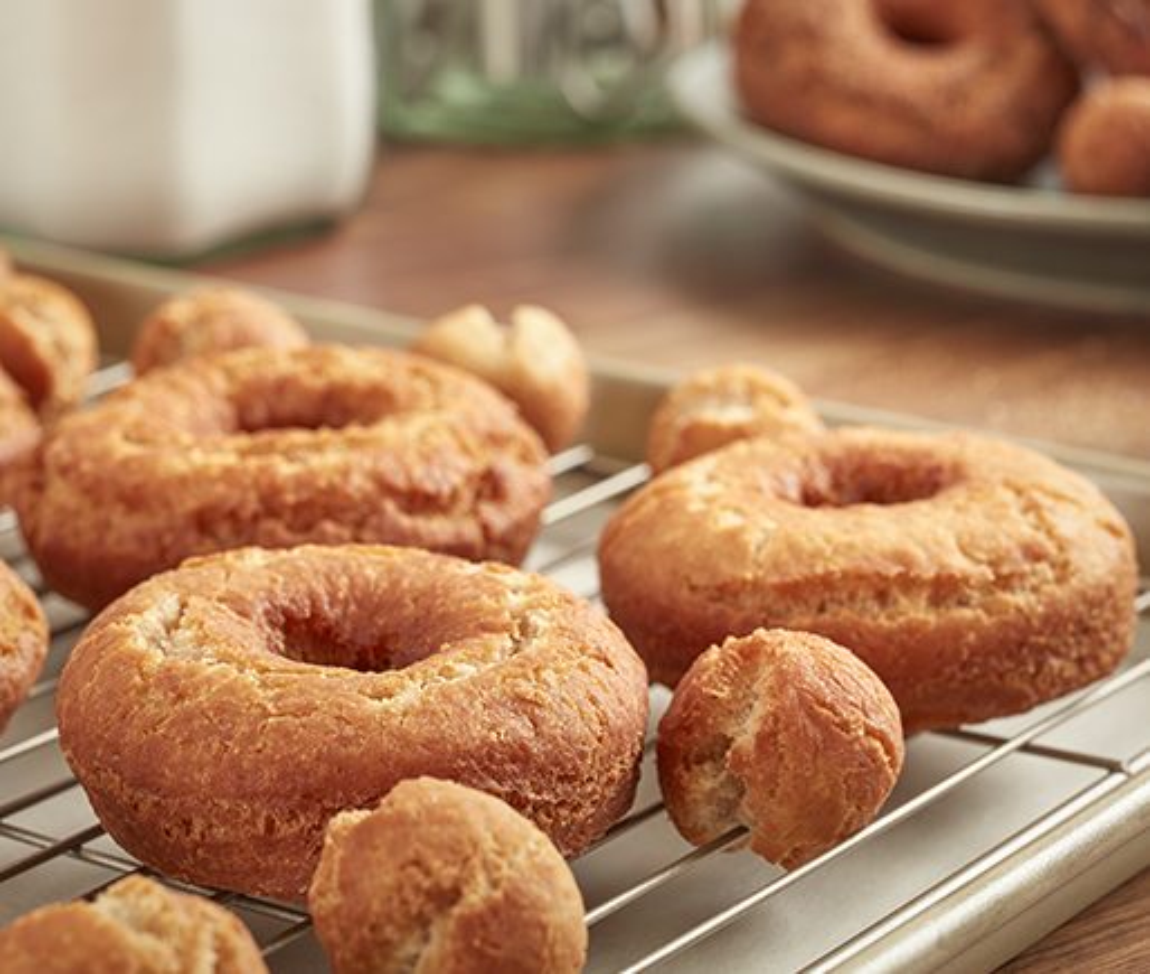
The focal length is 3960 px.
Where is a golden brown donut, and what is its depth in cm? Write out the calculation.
Position in the image: (343, 704)
Endpoints: (61, 726), (643, 681)
Apparent span = √((643 − 61)² + (726 − 681)²) = 584 px
Physical span ≈ 8.4 cm
Distance from the camera = focal length × physical span / apparent span = 3960 × 8.4 / 584 = 57.0 cm
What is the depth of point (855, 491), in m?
0.671
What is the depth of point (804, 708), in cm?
56.2
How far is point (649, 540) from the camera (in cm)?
64.4
